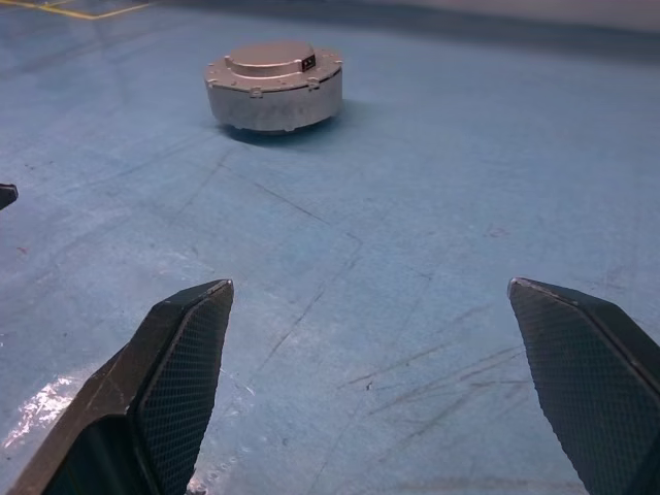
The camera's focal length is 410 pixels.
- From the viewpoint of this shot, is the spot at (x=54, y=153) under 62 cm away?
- Yes.
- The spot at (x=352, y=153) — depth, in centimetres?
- 26.4 cm.
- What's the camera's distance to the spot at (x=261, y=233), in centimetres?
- The spot at (x=261, y=233) sits about 20.6 cm away.
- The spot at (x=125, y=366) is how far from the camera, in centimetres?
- 6.6 cm or so.
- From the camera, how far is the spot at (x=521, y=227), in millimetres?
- Maybe 199 mm.
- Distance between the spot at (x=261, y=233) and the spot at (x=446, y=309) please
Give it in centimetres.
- Roughly 9.7 cm in a straight line.
